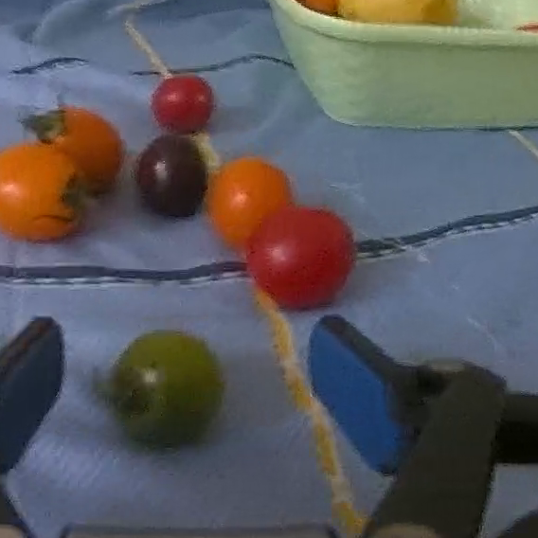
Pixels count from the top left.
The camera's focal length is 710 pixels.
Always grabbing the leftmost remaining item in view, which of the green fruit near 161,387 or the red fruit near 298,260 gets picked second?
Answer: the red fruit
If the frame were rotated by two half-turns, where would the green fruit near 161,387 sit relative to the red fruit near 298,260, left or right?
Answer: left
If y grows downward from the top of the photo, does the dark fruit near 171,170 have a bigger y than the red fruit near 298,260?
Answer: no
